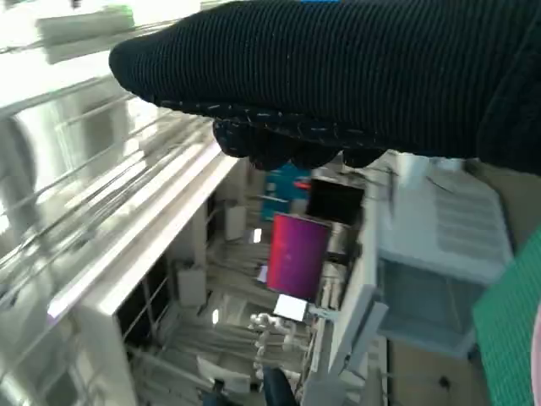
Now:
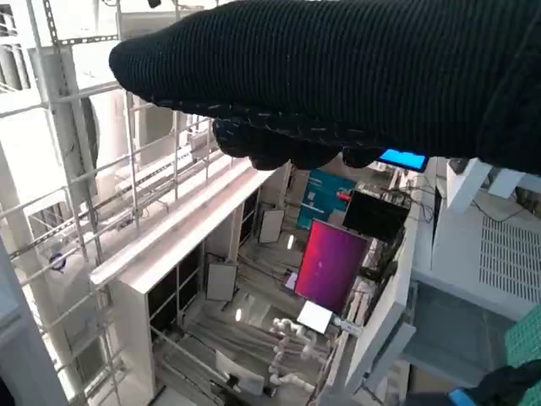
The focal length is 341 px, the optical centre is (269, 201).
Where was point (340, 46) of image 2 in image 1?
on the gripper
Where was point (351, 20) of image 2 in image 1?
on the gripper
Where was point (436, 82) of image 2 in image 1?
on the gripper
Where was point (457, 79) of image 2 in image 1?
on the gripper
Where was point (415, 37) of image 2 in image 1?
on the gripper
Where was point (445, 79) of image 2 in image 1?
on the gripper
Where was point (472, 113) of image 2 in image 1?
on the gripper
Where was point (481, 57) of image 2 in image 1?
on the gripper
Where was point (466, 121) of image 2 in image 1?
on the gripper
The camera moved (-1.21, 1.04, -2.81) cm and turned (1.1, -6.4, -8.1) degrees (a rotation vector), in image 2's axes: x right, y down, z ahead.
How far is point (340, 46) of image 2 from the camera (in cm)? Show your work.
In image 1: it moves with the camera, so can't triangulate
Depth by eye ~ 5.8 cm
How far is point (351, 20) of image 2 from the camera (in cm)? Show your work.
In image 1: it moves with the camera, so can't triangulate
Depth by eye ~ 5.7 cm
